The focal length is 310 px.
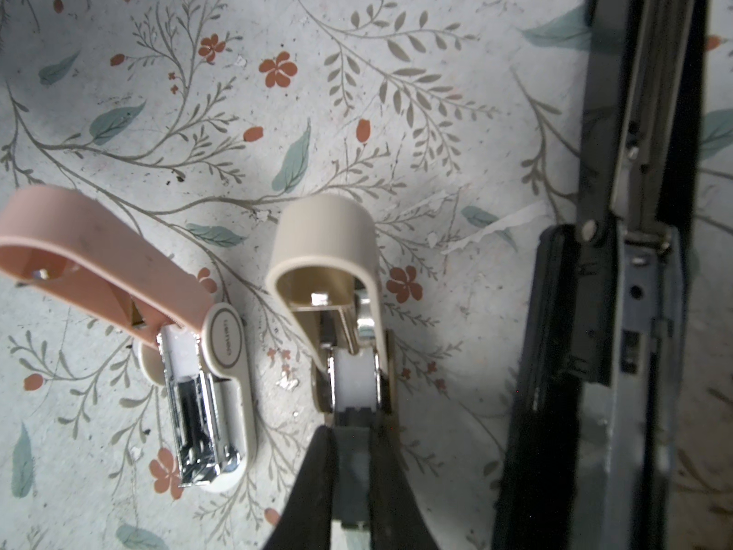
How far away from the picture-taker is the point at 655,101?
0.303 ft

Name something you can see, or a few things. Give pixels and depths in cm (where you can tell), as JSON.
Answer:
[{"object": "long black stapler", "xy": [619, 285], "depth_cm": 8.7}, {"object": "open pink stapler", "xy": [119, 266], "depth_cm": 7.5}, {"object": "open beige stapler", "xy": [333, 248]}]

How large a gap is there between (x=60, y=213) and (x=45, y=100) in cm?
14.4

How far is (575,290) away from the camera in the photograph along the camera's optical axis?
10.1cm

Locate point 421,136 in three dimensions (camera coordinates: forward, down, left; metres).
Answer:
(0.126, -0.053, -0.022)

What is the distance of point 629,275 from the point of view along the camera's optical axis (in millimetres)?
89

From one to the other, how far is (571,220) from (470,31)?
8.2cm

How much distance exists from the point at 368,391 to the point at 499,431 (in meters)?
0.05

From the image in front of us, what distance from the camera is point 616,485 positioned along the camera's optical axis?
0.08m

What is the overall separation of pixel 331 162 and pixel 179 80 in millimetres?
84

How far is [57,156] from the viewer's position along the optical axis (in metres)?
0.14

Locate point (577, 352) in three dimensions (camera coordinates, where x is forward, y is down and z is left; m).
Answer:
(0.096, 0.022, -0.063)

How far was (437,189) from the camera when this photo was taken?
12.4 centimetres

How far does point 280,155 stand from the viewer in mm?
132

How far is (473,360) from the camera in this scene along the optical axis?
0.12m

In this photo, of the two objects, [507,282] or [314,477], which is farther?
[507,282]

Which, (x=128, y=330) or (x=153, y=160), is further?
(x=153, y=160)

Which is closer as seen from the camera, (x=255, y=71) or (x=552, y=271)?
(x=552, y=271)
